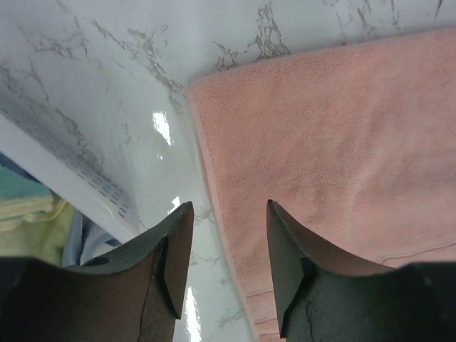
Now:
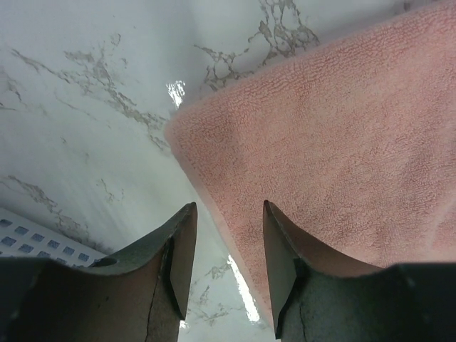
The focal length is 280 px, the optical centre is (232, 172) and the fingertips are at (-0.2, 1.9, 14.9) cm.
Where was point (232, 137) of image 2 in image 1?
[229, 102]
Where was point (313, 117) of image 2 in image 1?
[282, 98]
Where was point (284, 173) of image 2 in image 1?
[259, 138]
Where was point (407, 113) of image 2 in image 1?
[341, 108]
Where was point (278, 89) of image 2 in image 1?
[262, 74]
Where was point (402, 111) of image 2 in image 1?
[337, 106]
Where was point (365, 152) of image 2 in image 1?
[313, 131]
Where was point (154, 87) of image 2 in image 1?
[181, 63]
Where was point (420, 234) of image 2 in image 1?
[345, 192]
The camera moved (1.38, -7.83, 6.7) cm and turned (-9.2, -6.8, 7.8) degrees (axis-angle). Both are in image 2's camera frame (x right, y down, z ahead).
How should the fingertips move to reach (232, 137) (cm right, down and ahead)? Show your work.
In image 1: (229, 102)
Lens distortion: small
Without the rotation = (229, 102) rotated by (9.2, 6.8, -7.8) degrees = (250, 50)
Parallax in y = 50 − 137 = -87 px
Pixels from centre = 50 − 172 = -122 px
Depth = (focal length × move down − pixels from centre × move ahead) ÷ parallax = (280 × (-7.83) − (-122) × 6.7) ÷ (-87) = (-2192.4 − (-817.4)) ÷ (-87) = -1375 ÷ (-87) = 15.8 cm
Right of the camera = (x − centre x) × depth ÷ focal length = (232 − 232) × 15.8 ÷ 280 = 0.0 cm
Down from the camera = (y − centre y) × depth ÷ focal length = (137 − 172) × 15.8 ÷ 280 = -2.0 cm
Offset = (right, down, depth) − fingertips = (0.0, -2.0, 15.8) − (-0.2, 1.9, 14.9) = (0.2, -3.9, 0.9) cm
Is that point where the fingertips would close? no
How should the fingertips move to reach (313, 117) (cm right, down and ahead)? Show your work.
In image 1: (282, 98)
Lens distortion: small
Without the rotation = (282, 98) rotated by (9.2, 6.8, -7.8) degrees = (307, 35)
Parallax in y = 35 − 117 = -82 px
Pixels from centre = 35 − 172 = -137 px
Depth = (focal length × move down − pixels from centre × move ahead) ÷ parallax = (280 × (-7.83) − (-137) × 6.7) ÷ (-82) = (-2192.4 − (-917.9)) ÷ (-82) = -1274.5 ÷ (-82) = 15.5 cm
Right of the camera = (x − centre x) × depth ÷ focal length = (313 − 232) × 15.5 ÷ 280 = 4.5 cm
Down from the camera = (y − centre y) × depth ÷ focal length = (117 − 172) × 15.5 ÷ 280 = -3.0 cm
Offset = (right, down, depth) − fingertips = (4.5, -3.0, 15.5) − (-0.2, 1.9, 14.9) = (4.7, -4.9, 0.6) cm
Is that point where the fingertips would close? no
